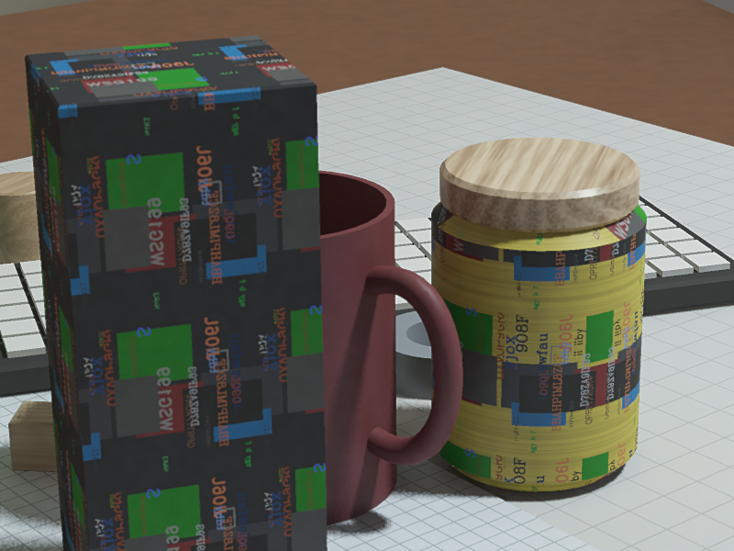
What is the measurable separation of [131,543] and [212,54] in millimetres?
152

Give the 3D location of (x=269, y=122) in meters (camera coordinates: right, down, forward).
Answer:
(-0.028, -0.044, 0.541)

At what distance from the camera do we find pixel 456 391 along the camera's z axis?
2.126 feet

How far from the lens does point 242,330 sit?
1.838ft

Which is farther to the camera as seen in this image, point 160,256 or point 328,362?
point 328,362

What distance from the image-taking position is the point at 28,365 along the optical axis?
30.91 inches

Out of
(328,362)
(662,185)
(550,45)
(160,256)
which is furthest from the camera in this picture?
(550,45)

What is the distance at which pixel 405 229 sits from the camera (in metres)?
0.93

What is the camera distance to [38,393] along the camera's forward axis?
0.79m

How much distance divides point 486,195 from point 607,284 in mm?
55

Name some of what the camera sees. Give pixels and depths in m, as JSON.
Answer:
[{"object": "cube", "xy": [33, 437], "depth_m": 0.714}]

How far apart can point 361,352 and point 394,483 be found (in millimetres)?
68

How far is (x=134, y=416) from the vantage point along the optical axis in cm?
55.9

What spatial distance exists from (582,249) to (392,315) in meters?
0.07

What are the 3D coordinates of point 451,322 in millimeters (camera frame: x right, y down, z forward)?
(29, 16, 644)

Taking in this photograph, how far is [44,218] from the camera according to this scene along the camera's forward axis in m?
0.58

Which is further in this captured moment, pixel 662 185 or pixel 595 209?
pixel 662 185

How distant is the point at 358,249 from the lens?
2.124 ft
